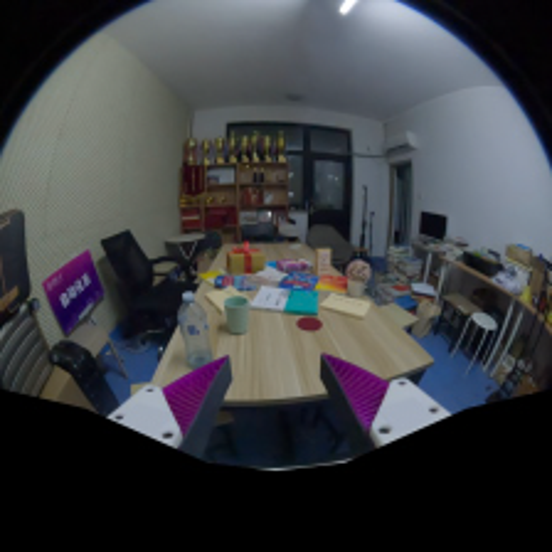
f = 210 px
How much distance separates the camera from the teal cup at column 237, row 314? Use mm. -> ~661 mm
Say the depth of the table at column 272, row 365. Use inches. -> ~21.8 in
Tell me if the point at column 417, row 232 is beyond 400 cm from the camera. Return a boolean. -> false
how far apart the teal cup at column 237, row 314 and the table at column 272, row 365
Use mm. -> ~199 mm
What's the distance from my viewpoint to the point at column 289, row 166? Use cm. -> ~363.8 cm
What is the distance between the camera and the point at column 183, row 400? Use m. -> ~0.088 m
